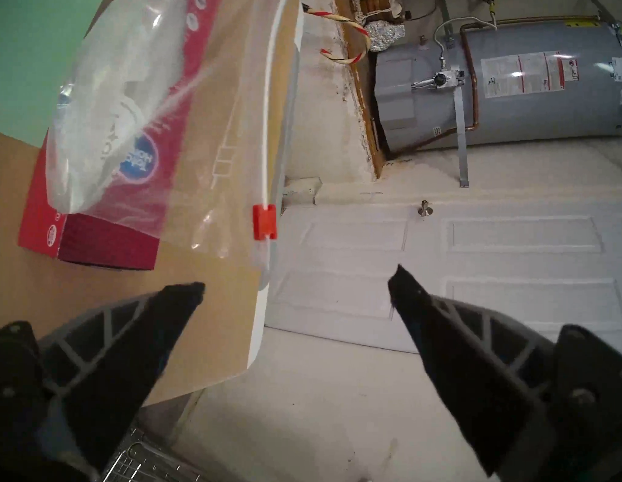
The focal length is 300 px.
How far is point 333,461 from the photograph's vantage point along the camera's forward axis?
77.7 cm

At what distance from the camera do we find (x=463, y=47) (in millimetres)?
1282

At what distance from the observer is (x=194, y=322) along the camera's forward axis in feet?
1.05

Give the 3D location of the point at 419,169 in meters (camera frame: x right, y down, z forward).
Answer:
(0.639, -0.413, 1.696)

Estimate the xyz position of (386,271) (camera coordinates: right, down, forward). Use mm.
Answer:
(320, 133, 1270)

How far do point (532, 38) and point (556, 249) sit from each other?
987 mm

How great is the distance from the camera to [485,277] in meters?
1.10

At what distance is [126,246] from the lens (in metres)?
0.17

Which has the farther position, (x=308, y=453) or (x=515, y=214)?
(x=515, y=214)

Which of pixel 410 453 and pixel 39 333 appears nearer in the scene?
pixel 39 333

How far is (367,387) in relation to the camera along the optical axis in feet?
2.99

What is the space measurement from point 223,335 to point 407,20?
181.1 centimetres

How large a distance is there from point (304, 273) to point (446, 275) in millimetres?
611

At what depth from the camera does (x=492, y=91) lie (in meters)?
1.27

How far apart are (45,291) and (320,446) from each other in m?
0.86

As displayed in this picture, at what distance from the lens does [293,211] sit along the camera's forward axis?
5.982 feet

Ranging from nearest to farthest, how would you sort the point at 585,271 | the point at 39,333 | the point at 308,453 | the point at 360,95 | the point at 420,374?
1. the point at 39,333
2. the point at 308,453
3. the point at 420,374
4. the point at 585,271
5. the point at 360,95

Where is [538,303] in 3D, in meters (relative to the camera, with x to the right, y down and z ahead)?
(0.782, 0.225, 0.954)

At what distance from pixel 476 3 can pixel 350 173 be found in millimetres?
1285

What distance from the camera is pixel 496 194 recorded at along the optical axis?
1368 millimetres

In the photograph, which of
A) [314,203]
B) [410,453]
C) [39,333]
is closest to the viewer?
[39,333]

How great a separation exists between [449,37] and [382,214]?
971 millimetres

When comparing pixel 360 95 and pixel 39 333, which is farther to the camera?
pixel 360 95
